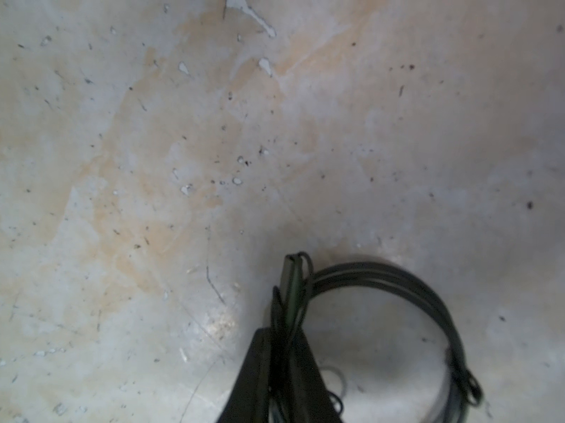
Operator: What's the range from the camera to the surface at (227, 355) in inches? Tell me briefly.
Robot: Depth: 3.9 in.
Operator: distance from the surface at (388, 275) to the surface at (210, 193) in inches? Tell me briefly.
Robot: It comes to 2.8 in.
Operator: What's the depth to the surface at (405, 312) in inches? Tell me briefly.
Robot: About 3.6 in.
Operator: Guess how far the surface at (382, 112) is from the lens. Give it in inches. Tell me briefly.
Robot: It's 3.2 in away.
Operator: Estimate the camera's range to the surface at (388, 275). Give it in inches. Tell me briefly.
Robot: I'd estimate 3.5 in.
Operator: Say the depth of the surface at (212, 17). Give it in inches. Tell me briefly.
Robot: 3.1 in or so.
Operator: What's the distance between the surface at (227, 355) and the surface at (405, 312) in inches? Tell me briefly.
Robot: Around 2.8 in, point to point.
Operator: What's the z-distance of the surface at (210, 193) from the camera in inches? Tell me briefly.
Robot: Somewhere near 3.5 in.
